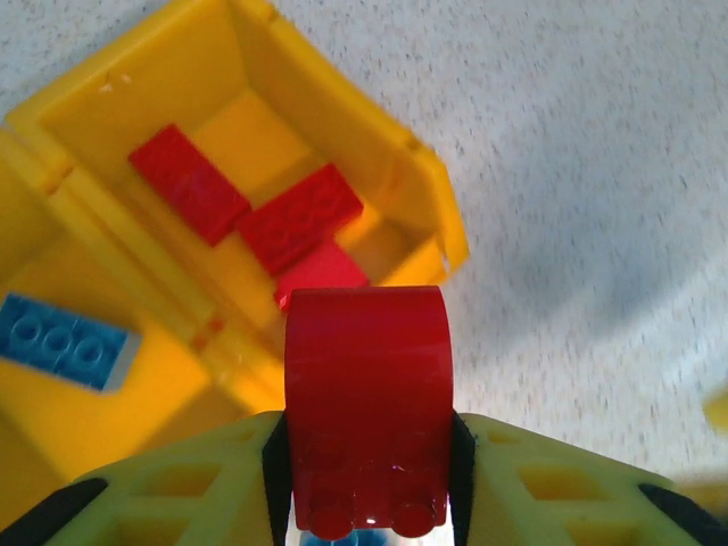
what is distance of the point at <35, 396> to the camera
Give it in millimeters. 229
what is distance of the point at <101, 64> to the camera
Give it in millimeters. 186
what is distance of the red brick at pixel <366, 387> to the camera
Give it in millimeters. 83
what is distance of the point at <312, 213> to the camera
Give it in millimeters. 241
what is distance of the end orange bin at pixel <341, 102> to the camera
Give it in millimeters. 198
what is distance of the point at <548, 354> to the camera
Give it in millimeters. 263
